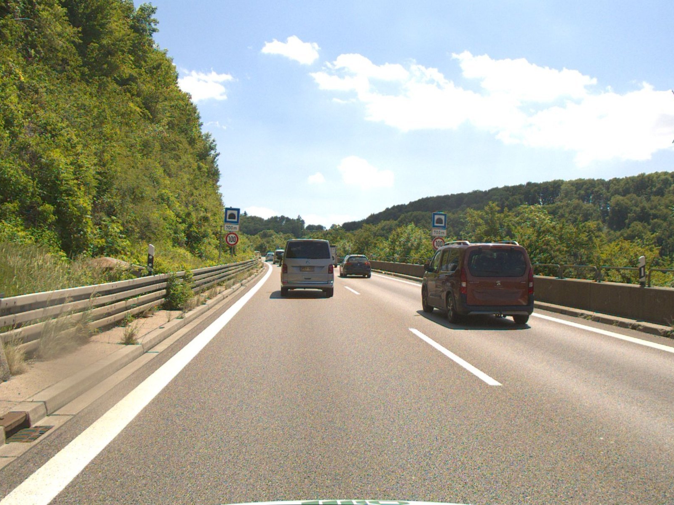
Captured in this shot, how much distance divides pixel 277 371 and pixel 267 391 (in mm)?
1305

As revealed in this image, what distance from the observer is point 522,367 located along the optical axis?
9.58m

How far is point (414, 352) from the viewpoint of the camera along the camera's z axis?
1041 centimetres

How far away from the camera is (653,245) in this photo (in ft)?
106

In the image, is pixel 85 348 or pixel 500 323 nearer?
pixel 85 348

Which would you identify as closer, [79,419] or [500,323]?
[79,419]

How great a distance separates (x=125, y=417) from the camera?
6.15 m

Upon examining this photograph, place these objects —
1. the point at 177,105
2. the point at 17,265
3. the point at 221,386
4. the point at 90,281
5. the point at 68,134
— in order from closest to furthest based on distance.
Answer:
1. the point at 221,386
2. the point at 17,265
3. the point at 90,281
4. the point at 68,134
5. the point at 177,105

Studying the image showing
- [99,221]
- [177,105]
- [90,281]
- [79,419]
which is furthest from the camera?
[177,105]

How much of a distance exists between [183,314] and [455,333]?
234 inches

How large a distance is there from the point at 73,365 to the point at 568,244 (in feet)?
121

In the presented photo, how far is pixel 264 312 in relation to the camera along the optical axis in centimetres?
1720

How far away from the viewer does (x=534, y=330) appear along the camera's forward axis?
551 inches

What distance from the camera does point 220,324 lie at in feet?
46.6

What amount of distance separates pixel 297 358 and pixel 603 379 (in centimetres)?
409

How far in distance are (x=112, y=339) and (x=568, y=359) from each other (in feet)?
22.8

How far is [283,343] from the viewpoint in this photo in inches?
448

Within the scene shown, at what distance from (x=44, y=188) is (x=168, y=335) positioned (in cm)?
719

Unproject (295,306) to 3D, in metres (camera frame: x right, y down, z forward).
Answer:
(-1.16, 1.44, 18.86)

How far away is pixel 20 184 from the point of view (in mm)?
15612

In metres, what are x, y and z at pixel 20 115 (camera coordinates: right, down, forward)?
(-8.04, -3.31, 17.04)

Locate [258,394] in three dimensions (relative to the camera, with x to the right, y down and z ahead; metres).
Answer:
(-0.84, 1.44, 7.22)
